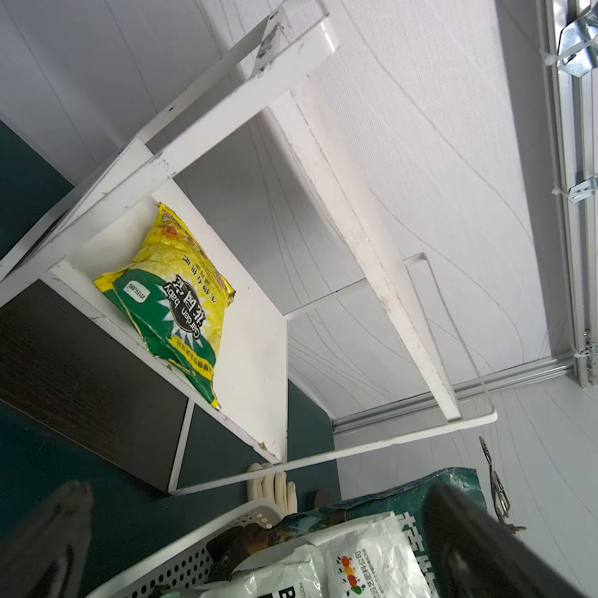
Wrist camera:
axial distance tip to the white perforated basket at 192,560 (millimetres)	185
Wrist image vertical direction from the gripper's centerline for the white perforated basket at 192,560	down
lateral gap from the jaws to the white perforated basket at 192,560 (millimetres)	78 to the left
